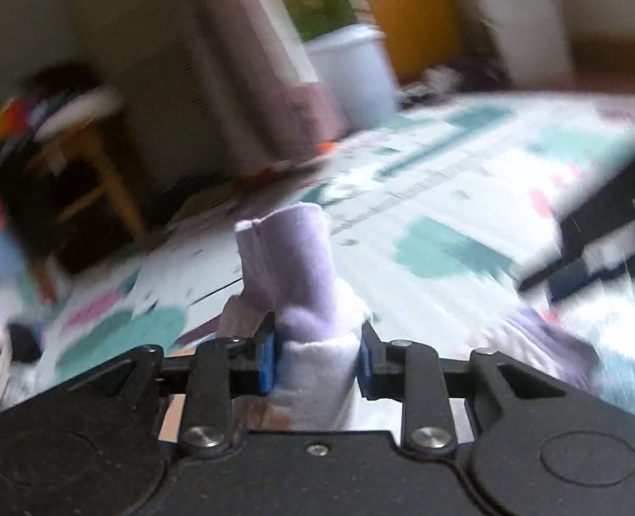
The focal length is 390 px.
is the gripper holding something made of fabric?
yes, there's a soft piece of cloth between its jaws.
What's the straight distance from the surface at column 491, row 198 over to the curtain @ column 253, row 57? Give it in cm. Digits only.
56
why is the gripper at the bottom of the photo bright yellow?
it isn't yellow, the gripper is actually black.
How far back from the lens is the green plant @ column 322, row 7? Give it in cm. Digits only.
133
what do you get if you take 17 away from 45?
45 minus 17 is 28.
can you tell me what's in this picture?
a black gripper is holding a purple and white piece of fabric over a pale patterned mat, with a curtain, a white bucket-like container and some wooden furniture blurred in the background.
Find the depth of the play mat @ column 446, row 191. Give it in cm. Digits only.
60
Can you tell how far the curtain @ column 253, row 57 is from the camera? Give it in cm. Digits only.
73
